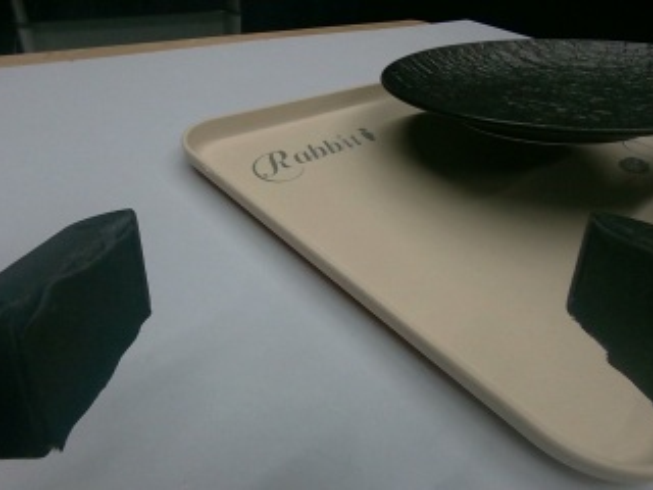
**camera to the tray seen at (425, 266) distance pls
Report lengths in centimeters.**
20.5 cm

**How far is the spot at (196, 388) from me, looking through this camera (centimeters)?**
14.6 cm

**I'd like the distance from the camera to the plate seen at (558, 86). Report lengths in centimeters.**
31.4 cm

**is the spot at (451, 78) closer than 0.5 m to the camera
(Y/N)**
Y

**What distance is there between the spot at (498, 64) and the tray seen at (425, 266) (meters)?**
0.221 m

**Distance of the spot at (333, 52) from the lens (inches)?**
18.7 in

